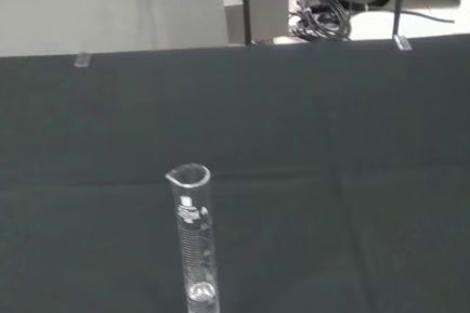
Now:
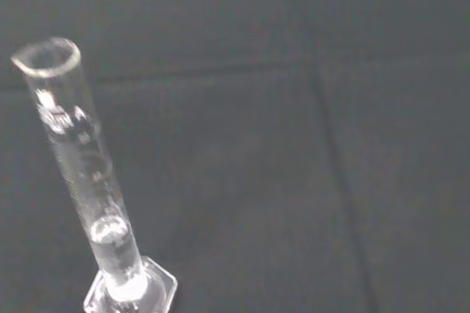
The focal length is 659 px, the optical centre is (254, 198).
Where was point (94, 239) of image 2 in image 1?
[192, 297]
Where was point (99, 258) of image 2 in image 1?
[192, 312]
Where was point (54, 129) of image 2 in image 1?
[186, 220]
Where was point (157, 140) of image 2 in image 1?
[218, 227]
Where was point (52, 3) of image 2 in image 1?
[127, 116]
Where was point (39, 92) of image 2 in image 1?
[183, 197]
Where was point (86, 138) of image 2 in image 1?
[204, 227]
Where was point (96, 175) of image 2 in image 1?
[206, 253]
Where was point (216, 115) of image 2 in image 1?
[262, 210]
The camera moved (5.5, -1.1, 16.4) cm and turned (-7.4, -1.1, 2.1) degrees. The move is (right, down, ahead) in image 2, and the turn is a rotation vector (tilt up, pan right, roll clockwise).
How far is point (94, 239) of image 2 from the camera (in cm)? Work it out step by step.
Same point in image 1: (192, 297)
Lens distortion: small
With the camera's turn undone = (192, 297) rotated by (7.4, 1.1, -2.1) degrees = (207, 213)
Parallax in x = 207 − 94 = 113 px
Pixels from centre = 207 − 254 = -47 px
Depth = (focal length × move right − pixels from centre × move ahead) / parallax = (659 × 5.5 − (-47) × 16.4) / 113 = (3624.5 − (-770.8)) / 113 = 4395.3 / 113 = 38.9 cm
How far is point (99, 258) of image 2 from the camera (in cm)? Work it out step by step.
Same point in image 1: (192, 312)
Lens distortion: small
With the camera's turn undone = (192, 312) rotated by (7.4, 1.1, -2.1) degrees = (208, 228)
Parallax in x = 208 − 99 = 109 px
Pixels from centre = 208 − 254 = -46 px
Depth = (focal length × move right − pixels from centre × move ahead) / parallax = (659 × 5.5 − (-46) × 16.4) / 109 = (3624.5 − (-754.4)) / 109 = 4378.9 / 109 = 40.2 cm
